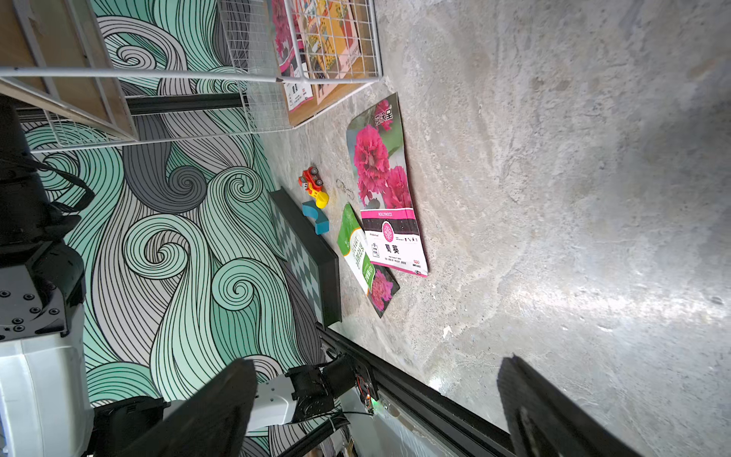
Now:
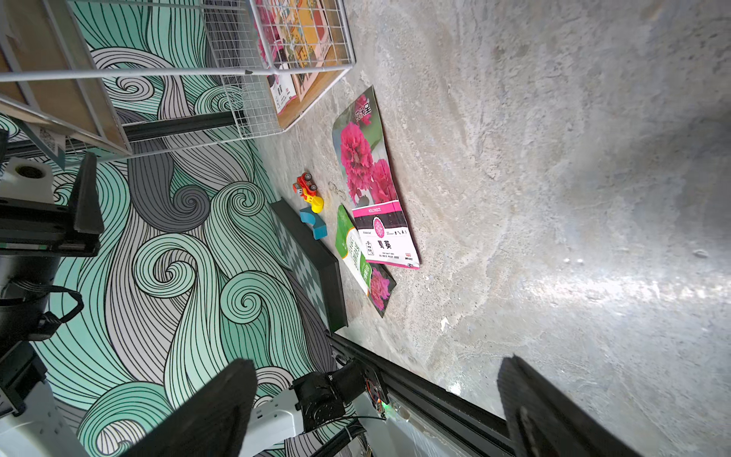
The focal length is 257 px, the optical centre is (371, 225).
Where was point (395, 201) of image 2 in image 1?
[409, 209]
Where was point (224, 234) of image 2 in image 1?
[220, 219]
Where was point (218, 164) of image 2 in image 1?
[217, 147]
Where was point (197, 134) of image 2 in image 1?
[197, 114]
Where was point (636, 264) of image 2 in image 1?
[651, 301]
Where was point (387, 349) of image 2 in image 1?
[382, 348]
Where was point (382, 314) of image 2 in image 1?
[380, 315]
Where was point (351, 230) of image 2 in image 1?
[356, 230]
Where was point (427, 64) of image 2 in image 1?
[459, 81]
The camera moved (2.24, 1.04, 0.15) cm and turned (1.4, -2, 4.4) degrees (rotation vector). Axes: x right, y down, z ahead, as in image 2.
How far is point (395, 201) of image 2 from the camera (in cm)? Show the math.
Same point in image 1: (409, 209)
Lens distortion: small
Corrected for the turn = (409, 209) rotated by (-1.4, 2, -4.4) degrees = (417, 212)
Parallax in x = 417 − 395 = 22 px
Pixels from centre = 417 − 371 = 46 px
Depth = (focal length × move right − pixels from centre × move ahead) ÷ parallax = (257 × 2.24 − 46 × 0.15) ÷ 22 = (575.68 − 6.9) ÷ 22 = 568.78 ÷ 22 = 25.9 cm
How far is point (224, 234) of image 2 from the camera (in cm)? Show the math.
Same point in image 1: (220, 219)
Lens distortion: small
Corrected for the turn = (220, 219) rotated by (-1.4, 2, -4.4) degrees = (232, 236)
Parallax in x = 232 − 224 = 8 px, too small to triangulate
Estimated depth ≈ 78.2 cm
